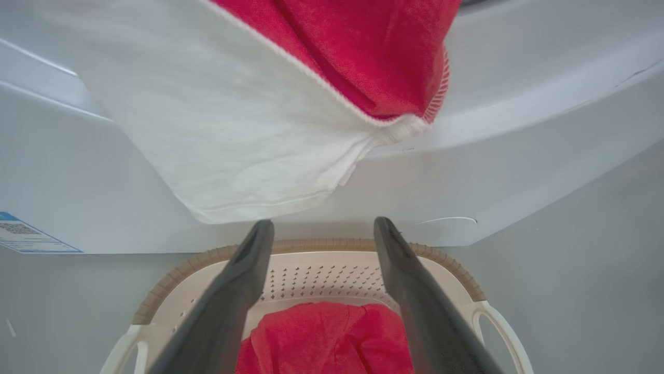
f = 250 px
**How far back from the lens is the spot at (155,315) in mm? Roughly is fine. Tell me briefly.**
Roughly 184 mm.

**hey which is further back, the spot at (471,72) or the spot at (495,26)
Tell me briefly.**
The spot at (471,72) is deeper.

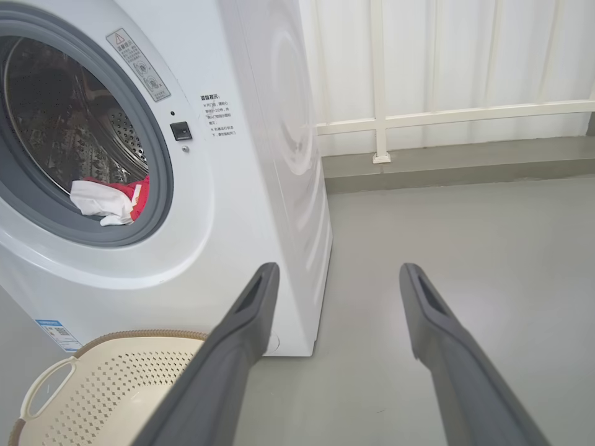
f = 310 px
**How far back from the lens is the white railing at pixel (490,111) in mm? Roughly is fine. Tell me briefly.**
Roughly 1103 mm.

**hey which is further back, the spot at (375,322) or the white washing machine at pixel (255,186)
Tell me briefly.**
The spot at (375,322) is deeper.

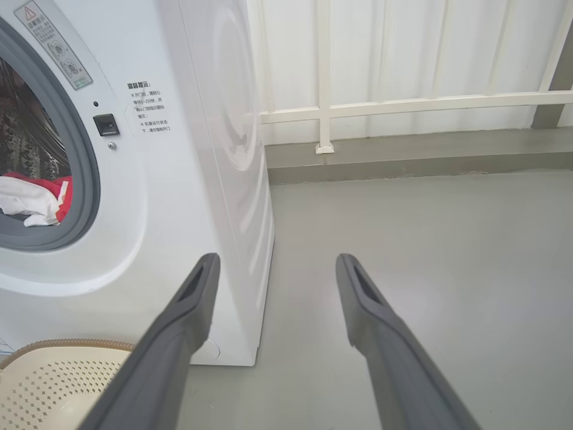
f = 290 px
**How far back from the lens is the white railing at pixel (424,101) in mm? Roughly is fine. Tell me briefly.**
Roughly 1137 mm.

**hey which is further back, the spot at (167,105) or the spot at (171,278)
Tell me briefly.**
The spot at (171,278) is deeper.

